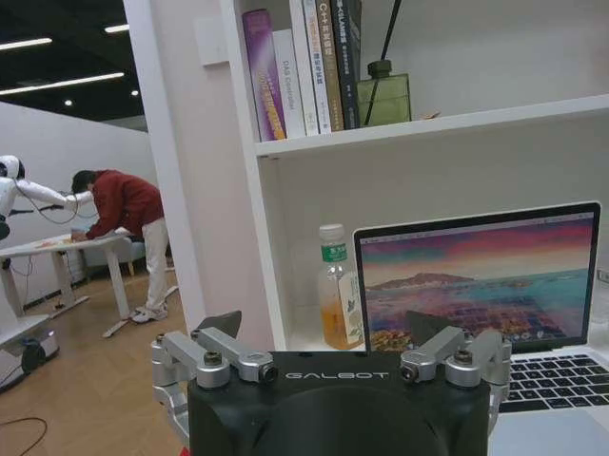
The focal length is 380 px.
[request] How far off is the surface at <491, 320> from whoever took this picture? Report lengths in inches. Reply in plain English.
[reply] Somewhere near 19.7 inches.
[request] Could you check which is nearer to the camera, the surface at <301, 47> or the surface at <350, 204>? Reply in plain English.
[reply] Looks like the surface at <301, 47>.
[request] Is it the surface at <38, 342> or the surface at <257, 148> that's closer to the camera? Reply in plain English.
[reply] The surface at <257, 148> is closest.
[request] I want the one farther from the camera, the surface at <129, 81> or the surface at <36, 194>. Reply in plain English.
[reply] The more distant is the surface at <129, 81>.
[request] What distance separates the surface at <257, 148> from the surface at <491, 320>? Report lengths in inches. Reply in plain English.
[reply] Just about 15.9 inches.
